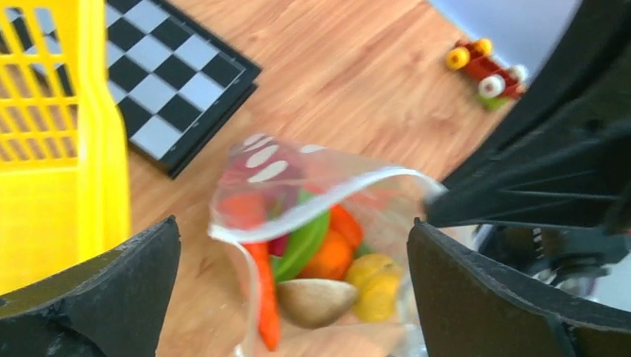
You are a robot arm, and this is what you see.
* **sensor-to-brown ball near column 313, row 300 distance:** 32.1 cm
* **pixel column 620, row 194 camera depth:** 17.4 cm
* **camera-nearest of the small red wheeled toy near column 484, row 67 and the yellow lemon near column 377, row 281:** The yellow lemon
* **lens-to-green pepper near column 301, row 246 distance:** 33.4 cm
